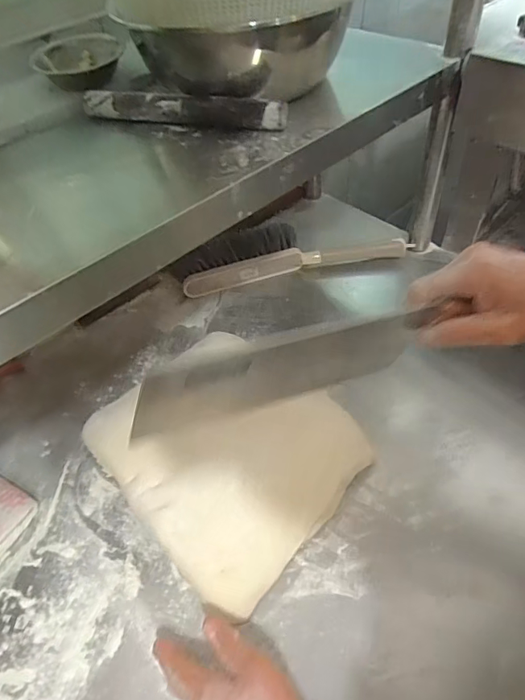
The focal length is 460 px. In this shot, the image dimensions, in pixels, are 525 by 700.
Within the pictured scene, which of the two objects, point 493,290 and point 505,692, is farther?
point 505,692

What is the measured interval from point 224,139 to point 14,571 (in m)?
0.51

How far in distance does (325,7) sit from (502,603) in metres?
0.60

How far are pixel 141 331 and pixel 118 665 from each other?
0.43 m

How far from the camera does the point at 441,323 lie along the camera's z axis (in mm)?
340

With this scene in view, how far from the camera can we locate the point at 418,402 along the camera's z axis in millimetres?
594

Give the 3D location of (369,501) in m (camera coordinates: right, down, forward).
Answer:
(0.120, 0.169, 0.512)

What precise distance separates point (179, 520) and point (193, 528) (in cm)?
1.7

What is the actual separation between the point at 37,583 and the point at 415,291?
18.72 inches

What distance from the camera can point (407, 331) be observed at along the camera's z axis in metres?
0.35

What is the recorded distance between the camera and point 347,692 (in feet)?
1.33

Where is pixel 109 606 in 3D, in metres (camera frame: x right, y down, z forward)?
(-0.154, 0.258, 0.463)

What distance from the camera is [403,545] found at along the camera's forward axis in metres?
0.48

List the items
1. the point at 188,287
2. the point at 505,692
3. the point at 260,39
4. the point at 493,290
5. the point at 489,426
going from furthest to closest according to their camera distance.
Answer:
the point at 188,287 → the point at 489,426 → the point at 260,39 → the point at 505,692 → the point at 493,290

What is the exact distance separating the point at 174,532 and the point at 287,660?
0.16 meters

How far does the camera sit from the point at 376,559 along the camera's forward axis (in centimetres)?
47.3

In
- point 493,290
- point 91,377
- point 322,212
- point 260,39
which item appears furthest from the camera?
point 322,212

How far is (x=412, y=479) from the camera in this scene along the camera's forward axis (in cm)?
52.8

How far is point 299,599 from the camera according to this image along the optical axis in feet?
1.49

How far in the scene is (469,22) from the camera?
1.813 feet

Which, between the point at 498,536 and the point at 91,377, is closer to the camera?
the point at 498,536

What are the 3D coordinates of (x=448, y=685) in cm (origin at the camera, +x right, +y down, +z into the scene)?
(16.4, 29.5, 40.5)
